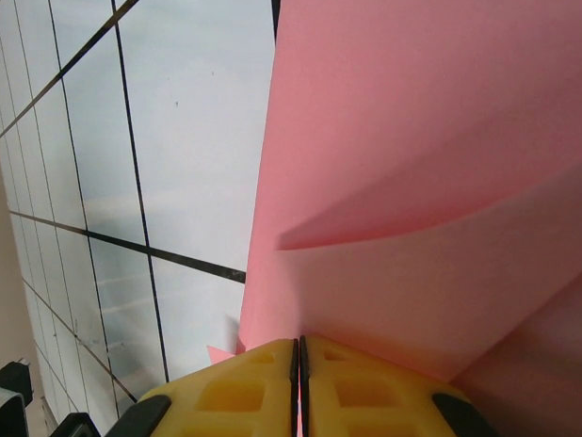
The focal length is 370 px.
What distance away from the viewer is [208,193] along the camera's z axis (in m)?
0.122

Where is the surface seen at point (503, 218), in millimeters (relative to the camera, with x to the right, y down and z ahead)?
(35, 0, 61)

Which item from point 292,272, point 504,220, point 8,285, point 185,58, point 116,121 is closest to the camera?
point 504,220

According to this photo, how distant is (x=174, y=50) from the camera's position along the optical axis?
12.4 centimetres

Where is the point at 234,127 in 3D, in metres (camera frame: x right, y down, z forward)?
(-0.016, -0.026, 0.106)

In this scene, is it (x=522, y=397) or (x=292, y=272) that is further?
(x=292, y=272)

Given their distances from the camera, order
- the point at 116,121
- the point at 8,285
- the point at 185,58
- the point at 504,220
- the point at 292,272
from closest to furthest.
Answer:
the point at 504,220 → the point at 292,272 → the point at 185,58 → the point at 116,121 → the point at 8,285

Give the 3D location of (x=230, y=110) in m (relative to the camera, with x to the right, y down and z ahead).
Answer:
(-0.017, -0.031, 0.106)

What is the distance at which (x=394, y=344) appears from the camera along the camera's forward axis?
3.05 inches

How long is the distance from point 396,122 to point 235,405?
62mm

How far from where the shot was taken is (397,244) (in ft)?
0.249

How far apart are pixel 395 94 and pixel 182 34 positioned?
0.080m

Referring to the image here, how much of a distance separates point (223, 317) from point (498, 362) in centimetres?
8.8

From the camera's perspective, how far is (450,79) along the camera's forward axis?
0.210 ft

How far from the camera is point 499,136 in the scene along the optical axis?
61 millimetres

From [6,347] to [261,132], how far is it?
2.248 feet

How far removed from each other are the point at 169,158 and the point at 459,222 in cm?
10.7

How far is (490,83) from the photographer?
0.197ft

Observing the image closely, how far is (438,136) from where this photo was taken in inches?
2.66

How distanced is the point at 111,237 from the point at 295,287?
14.9 centimetres

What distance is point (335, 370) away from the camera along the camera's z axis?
0.071 m

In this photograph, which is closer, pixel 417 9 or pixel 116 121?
pixel 417 9

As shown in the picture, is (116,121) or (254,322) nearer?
(254,322)
